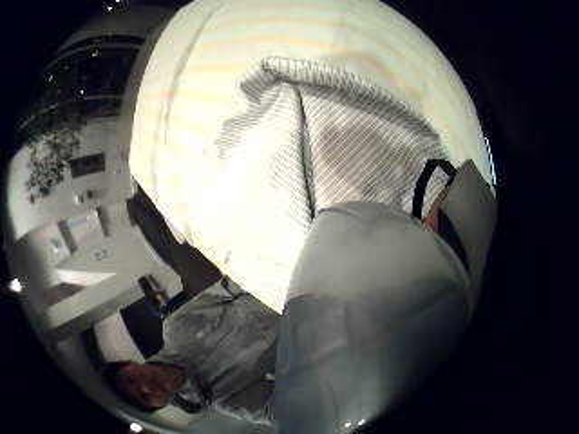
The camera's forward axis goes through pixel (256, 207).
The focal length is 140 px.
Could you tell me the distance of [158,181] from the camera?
37.9cm

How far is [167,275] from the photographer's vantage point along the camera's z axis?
220.9 centimetres

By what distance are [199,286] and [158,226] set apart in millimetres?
1167

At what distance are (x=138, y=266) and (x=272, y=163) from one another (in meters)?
3.267

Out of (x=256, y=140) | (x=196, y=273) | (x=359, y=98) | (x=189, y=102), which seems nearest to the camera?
(x=359, y=98)

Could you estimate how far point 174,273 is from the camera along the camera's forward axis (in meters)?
2.284

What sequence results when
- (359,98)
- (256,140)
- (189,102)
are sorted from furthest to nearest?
(189,102) > (256,140) > (359,98)

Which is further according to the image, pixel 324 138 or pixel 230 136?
pixel 230 136

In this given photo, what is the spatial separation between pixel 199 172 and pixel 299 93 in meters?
0.218

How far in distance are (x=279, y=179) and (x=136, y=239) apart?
11.862 feet

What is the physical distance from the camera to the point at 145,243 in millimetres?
2393

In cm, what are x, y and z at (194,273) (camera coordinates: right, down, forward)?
(-88.3, 95.1, 177.4)

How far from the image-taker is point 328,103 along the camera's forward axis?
0.377ft

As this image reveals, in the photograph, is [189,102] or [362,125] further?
[189,102]

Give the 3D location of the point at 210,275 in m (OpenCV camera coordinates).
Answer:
(-0.566, 0.849, 1.578)

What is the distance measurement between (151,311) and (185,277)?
1.294 m

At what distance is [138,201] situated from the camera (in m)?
2.263

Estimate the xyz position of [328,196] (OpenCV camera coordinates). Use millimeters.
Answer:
(78, -12, 141)

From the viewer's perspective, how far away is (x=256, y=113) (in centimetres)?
15.3

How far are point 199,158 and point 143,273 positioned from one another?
304.1 cm

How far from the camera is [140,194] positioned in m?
2.155

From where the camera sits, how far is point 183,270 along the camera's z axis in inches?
75.90

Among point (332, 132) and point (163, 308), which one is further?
point (163, 308)
